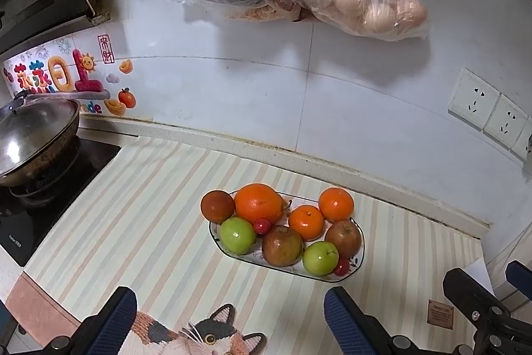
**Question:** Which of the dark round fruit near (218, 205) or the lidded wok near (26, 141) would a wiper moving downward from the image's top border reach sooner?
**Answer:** The lidded wok.

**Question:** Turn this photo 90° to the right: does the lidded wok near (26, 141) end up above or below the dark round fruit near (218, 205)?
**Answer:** Above.

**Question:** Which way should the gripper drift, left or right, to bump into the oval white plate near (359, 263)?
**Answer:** Right.

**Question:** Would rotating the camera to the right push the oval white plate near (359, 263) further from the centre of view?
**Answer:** No.

